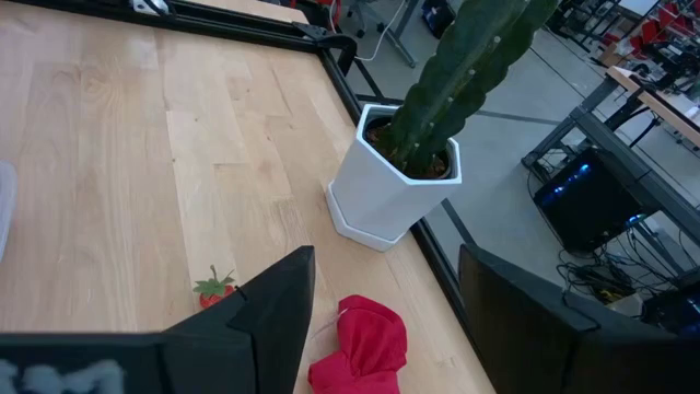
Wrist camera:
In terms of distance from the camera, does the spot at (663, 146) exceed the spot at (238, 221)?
yes
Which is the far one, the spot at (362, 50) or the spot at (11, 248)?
spot at (362, 50)
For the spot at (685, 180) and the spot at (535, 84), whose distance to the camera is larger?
spot at (535, 84)
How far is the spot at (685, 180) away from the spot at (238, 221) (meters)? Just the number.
3.76
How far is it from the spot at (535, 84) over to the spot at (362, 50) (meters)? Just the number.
2.36
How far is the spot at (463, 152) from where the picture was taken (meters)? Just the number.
2.48
